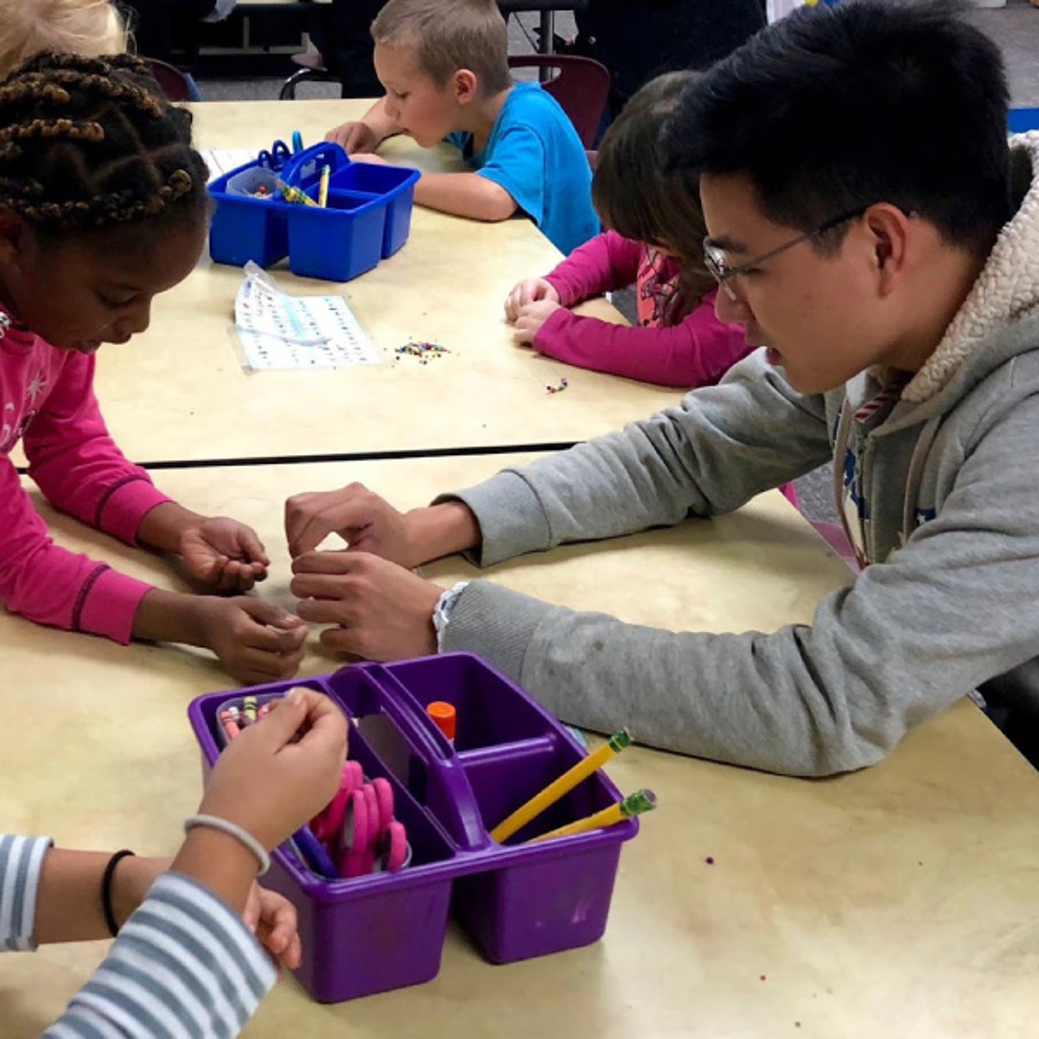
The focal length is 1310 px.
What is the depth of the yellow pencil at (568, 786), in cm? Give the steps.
Edges: (492, 840), (629, 735)
Physical size across the line of sight ≈ 10.4 cm
Size in pixels = √((629 − 492)² + (840 − 735)²) = 173 px
Depth = focal length × physical size ÷ size in pixels = 1310 × 10.4 ÷ 173 = 78.8 cm
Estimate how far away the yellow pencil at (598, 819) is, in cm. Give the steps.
Edges: (532, 843), (651, 790)
Physical size across the line of sight ≈ 7.5 cm
Size in pixels = √((651 − 532)² + (843 − 790)²) = 130 px
Depth = focal length × physical size ÷ size in pixels = 1310 × 7.5 ÷ 130 = 75.6 cm
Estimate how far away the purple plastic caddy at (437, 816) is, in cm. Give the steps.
Edges: (267, 876), (621, 794)
Physical size across the line of sight ≈ 21.3 cm
Size in pixels = √((621 − 267)² + (876 − 794)²) = 363 px
Depth = focal length × physical size ÷ size in pixels = 1310 × 21.3 ÷ 363 = 76.9 cm
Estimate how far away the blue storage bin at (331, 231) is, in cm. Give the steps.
Edges: (211, 214), (412, 214)
Physical size across the line of sight ≈ 28.4 cm
Size in pixels = 412 − 211 = 201 px
Depth = focal length × physical size ÷ size in pixels = 1310 × 28.4 ÷ 201 = 185.1 cm
